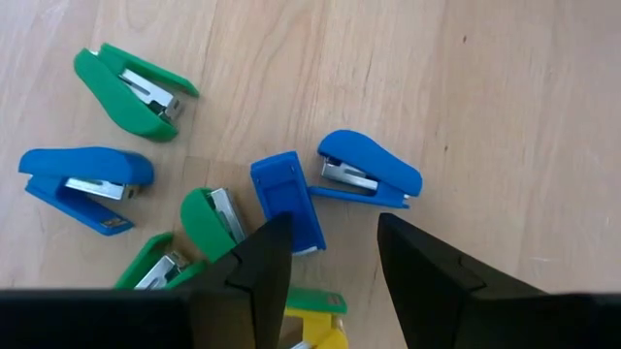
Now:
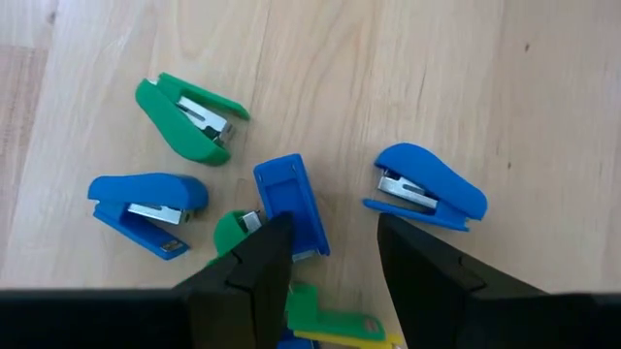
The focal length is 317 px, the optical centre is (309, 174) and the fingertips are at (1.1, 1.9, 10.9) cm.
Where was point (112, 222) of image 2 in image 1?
[46, 197]
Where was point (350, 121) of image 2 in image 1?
[299, 102]
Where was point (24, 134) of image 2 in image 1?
out of view
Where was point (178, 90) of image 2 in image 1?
[121, 62]
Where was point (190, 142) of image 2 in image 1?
[134, 116]
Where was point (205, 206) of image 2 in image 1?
[150, 182]
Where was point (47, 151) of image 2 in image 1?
out of view
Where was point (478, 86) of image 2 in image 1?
[420, 74]
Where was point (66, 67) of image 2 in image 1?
out of view
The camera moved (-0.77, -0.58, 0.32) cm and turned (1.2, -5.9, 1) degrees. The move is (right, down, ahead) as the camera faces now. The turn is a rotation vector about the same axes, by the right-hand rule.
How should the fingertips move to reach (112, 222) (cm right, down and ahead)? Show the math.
In image 1: (46, 197)
Lens distortion: small
Corrected for the turn = (46, 197) rotated by (-1.2, 5.9, -1) degrees = (97, 206)
Parallax in y = 206 - 222 = -16 px
Pixels from centre = 206 - 174 = 32 px
Depth = (focal length * move down - pixels from centre * move ahead) / parallax = (317 * (-0.58) - 32 * 0.32) / (-16) = (-183.86 - 10.24) / (-16) = -194.1 / (-16) = 12.1 cm
Right of the camera = (x - centre x) * depth / focal length = (112 - 309) * 12.1 / 317 = -7.5 cm
Down from the camera = (y - centre y) * depth / focal length = (222 - 174) * 12.1 / 317 = 1.8 cm
From the fingertips = (right, down, depth) - fingertips = (-7.5, 1.8, 12.1) - (1.1, 1.9, 10.9) = (-8.6, -0.1, 1.2) cm
If I closed now, would that point be between the fingertips? no
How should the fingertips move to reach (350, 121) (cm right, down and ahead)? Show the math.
In image 1: (299, 102)
Lens distortion: small
Corrected for the turn = (299, 102) rotated by (-1.2, 5.9, -1) degrees = (330, 109)
Parallax in x = 330 - 350 = -20 px
Pixels from centre = 330 - 309 = 21 px
Depth = (focal length * move right - pixels from centre * move ahead) / parallax = (317 * (-0.77) - 21 * 0.32) / (-20) = (-244.09 - 6.72) / (-20) = -250.81 / (-20) = 12.5 cm
Right of the camera = (x - centre x) * depth / focal length = (350 - 309) * 12.5 / 317 = 1.6 cm
Down from the camera = (y - centre y) * depth / focal length = (121 - 174) * 12.5 / 317 = -2.1 cm
From the fingertips = (right, down, depth) - fingertips = (1.6, -2.1, 12.5) - (1.1, 1.9, 10.9) = (0.5, -4.0, 1.6) cm
If I closed now, would that point be between the fingertips? no
